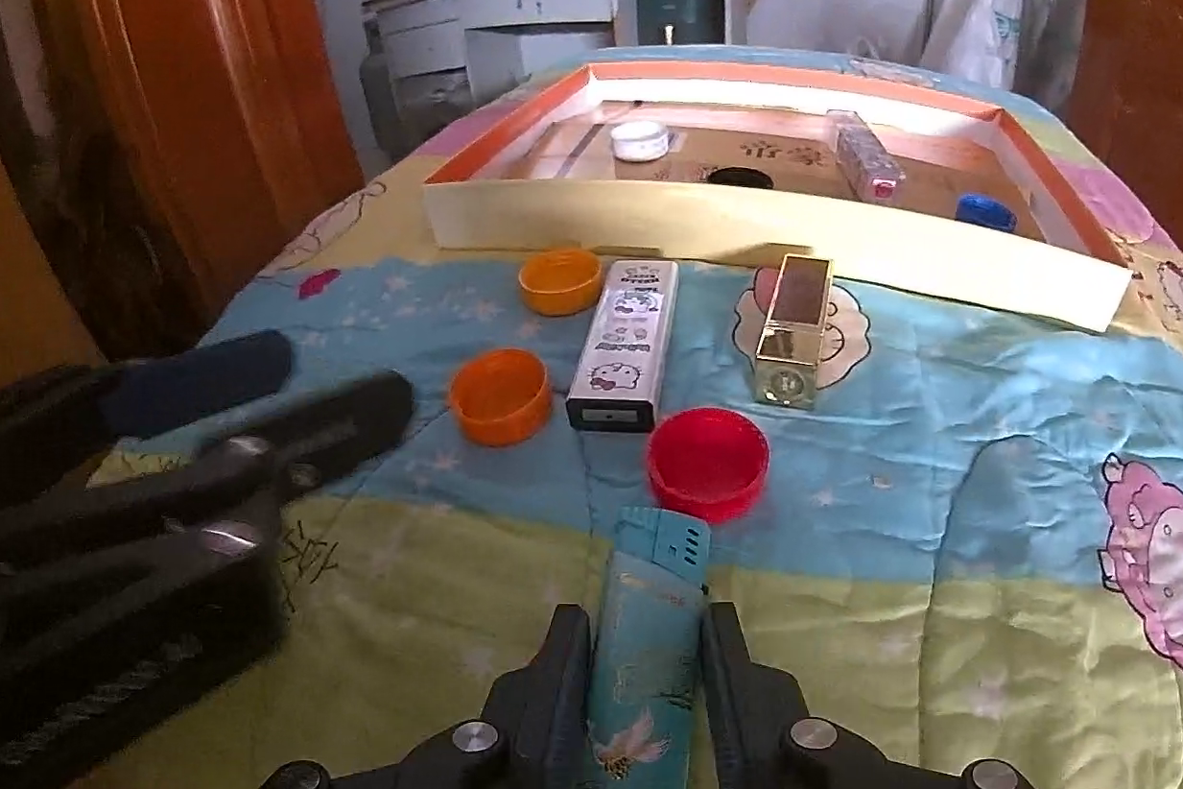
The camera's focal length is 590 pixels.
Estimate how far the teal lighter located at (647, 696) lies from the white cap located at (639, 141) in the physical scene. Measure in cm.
27 cm
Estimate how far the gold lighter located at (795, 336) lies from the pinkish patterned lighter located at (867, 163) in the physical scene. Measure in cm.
14 cm
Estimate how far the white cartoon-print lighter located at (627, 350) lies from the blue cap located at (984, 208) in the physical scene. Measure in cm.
19 cm
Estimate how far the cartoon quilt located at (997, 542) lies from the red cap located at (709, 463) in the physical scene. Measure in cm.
8 cm
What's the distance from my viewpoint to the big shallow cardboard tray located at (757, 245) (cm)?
21 cm
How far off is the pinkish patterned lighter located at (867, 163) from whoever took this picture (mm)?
237 mm
